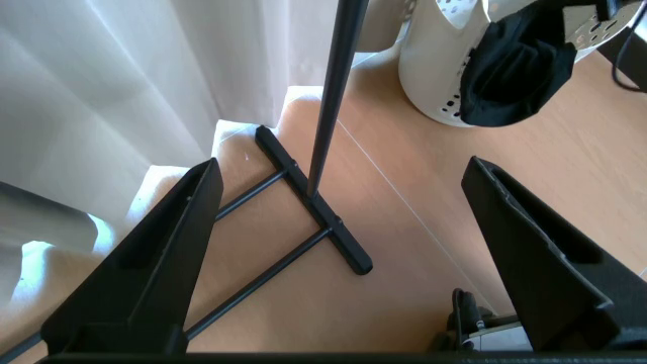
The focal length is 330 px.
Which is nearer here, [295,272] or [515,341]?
[515,341]

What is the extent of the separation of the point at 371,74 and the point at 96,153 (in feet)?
2.162

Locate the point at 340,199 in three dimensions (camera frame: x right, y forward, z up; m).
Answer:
(0.049, 0.759, -0.041)

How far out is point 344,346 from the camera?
656 millimetres

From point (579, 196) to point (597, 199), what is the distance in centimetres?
4.9

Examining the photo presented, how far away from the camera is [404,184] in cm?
78.6

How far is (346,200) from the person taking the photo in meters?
0.760

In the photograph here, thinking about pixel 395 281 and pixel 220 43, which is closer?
pixel 220 43

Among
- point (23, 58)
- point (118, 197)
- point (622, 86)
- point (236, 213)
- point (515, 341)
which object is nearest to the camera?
point (23, 58)

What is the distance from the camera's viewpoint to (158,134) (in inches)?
22.52

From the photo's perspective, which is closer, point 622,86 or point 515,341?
point 515,341

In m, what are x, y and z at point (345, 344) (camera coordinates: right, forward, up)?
(0.053, 0.657, -0.324)

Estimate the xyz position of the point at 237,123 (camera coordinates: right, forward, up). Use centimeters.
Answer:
(-19.1, 77.8, 13.6)

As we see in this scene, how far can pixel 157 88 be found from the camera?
0.454 meters

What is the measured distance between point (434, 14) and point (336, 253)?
1.667ft

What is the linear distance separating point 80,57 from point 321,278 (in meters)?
0.547

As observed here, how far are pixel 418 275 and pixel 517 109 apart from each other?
1.254 feet

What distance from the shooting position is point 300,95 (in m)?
0.835

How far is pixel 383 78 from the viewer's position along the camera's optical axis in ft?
2.906

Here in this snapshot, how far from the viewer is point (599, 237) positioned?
30.95 inches

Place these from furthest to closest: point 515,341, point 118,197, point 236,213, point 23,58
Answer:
point 236,213 > point 118,197 > point 515,341 > point 23,58

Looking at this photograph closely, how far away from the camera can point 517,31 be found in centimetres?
51.5

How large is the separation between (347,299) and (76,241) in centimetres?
52.5
